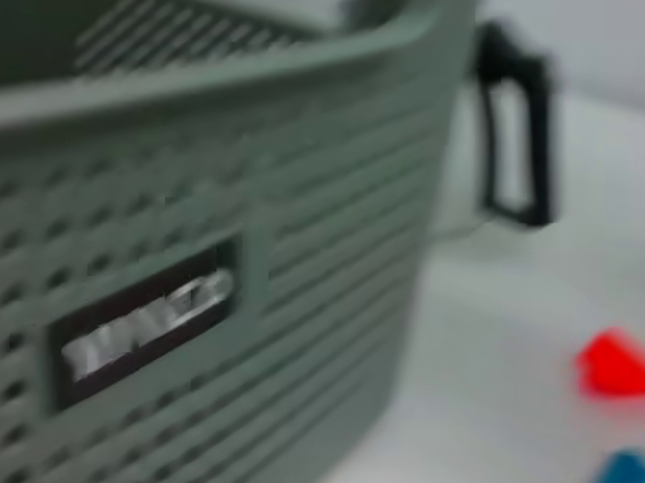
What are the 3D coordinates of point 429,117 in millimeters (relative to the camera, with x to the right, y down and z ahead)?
(32, -38, 300)

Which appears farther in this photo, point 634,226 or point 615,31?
point 615,31

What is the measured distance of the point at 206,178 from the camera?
208 mm

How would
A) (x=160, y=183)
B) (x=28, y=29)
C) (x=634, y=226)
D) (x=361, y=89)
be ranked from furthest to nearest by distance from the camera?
(x=634, y=226)
(x=28, y=29)
(x=361, y=89)
(x=160, y=183)

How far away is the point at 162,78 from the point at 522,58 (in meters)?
0.340

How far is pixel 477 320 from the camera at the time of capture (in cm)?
46.1

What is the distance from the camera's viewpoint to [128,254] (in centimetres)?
19.5

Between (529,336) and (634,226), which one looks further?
(634,226)

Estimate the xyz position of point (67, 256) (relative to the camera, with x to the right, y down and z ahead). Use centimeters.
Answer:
(-4.7, 0.3, 18.1)

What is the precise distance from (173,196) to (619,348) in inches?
10.53

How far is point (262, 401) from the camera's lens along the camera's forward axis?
261mm

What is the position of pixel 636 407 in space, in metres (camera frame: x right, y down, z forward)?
(0.127, 0.068, 0.409)

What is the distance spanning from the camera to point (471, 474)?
35.1 centimetres

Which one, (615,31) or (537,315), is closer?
(537,315)

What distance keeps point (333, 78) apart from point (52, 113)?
95 millimetres

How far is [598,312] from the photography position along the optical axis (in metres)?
0.487

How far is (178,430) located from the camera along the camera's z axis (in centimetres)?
23.0

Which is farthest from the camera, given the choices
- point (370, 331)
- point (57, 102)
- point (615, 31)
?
point (615, 31)

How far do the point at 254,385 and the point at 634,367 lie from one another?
21.7cm

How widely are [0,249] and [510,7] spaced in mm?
815

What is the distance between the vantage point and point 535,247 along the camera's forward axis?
553 millimetres

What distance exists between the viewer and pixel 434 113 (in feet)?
0.994

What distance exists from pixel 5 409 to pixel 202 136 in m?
0.066
